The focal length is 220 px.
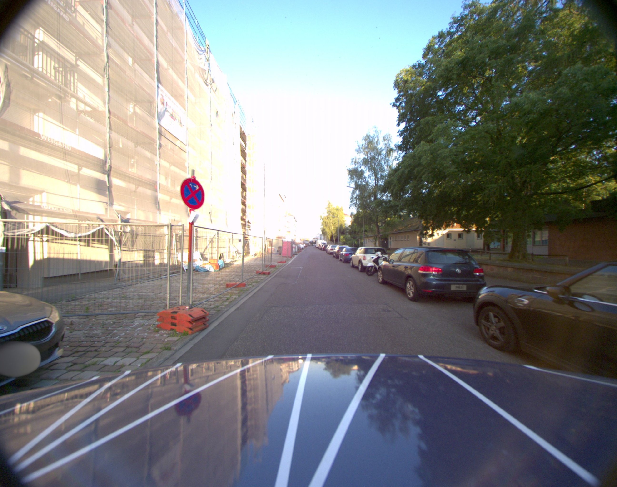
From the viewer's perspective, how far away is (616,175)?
7.79m

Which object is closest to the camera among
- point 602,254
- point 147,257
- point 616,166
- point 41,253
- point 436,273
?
point 436,273

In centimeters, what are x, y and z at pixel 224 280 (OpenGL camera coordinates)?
(-398, -162, -1014)

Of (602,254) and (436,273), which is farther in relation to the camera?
(602,254)

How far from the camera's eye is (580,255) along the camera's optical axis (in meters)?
16.8

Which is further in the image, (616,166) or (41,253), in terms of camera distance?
(616,166)

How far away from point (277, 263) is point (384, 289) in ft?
38.5

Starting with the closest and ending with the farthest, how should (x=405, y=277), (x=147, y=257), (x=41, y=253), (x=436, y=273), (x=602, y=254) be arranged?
(x=436, y=273) → (x=405, y=277) → (x=41, y=253) → (x=147, y=257) → (x=602, y=254)

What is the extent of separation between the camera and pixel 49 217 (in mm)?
5863

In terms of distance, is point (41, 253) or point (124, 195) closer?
point (41, 253)

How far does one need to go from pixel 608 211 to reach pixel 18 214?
60.1 feet

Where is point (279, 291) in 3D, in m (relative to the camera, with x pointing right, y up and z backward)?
(-1.11, -1.66, -7.93)

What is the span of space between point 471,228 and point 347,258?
8.19 metres

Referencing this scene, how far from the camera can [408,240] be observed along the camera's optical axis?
110ft

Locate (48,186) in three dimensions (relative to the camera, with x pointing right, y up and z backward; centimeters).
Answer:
(-883, 200, -733)

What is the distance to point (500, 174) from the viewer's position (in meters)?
7.99

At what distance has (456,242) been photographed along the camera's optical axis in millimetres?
29804

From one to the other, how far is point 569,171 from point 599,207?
10289 mm

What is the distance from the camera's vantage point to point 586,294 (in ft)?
7.39

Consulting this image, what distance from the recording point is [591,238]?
16.1 meters

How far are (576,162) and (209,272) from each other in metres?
23.3

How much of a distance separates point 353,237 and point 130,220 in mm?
59730

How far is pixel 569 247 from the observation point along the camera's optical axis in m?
17.5
